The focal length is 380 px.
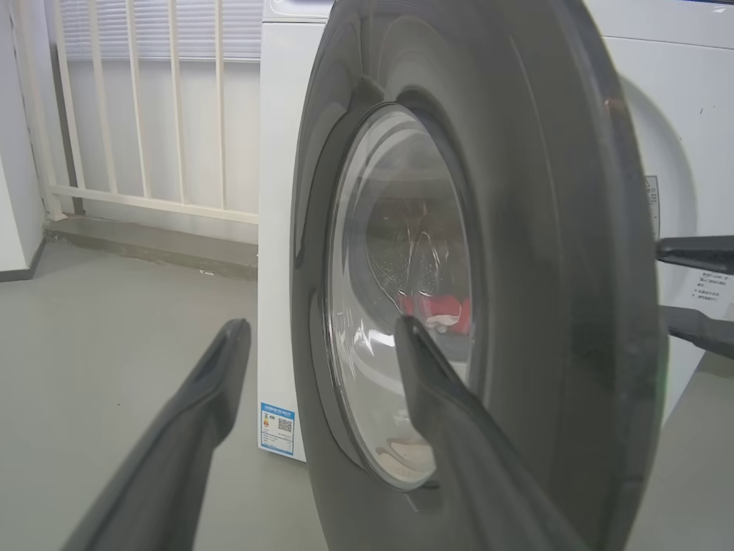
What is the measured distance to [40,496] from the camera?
1.786 feet

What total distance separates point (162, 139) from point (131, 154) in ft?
0.489

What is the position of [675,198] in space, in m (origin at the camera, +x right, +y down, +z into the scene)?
(0.341, -0.085, 0.433)

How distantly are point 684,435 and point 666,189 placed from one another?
0.767m

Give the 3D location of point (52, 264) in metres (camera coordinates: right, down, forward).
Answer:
(-1.265, -0.043, 1.335)

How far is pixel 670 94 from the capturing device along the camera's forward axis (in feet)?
1.269

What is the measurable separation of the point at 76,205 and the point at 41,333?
680 mm

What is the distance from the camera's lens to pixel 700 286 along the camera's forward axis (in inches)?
17.68

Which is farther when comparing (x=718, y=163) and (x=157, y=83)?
(x=157, y=83)

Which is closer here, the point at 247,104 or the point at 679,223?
the point at 679,223

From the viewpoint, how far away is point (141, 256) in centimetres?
140.8

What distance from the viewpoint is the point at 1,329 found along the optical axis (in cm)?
93.3

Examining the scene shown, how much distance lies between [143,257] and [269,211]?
1204 millimetres

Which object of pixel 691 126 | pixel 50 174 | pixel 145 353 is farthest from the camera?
pixel 50 174

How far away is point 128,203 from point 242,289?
556mm

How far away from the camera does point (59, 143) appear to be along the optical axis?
4.018 ft

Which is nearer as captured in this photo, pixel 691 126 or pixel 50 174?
pixel 691 126

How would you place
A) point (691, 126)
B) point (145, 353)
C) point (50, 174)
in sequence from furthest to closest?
1. point (50, 174)
2. point (145, 353)
3. point (691, 126)

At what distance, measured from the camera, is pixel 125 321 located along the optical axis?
41.63 inches

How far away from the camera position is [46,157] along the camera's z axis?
4.009 feet

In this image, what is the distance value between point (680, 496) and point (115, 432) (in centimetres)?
110.1

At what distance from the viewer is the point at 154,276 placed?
52.10 inches

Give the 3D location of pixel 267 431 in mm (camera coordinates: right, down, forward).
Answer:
(-178, 286, 664)
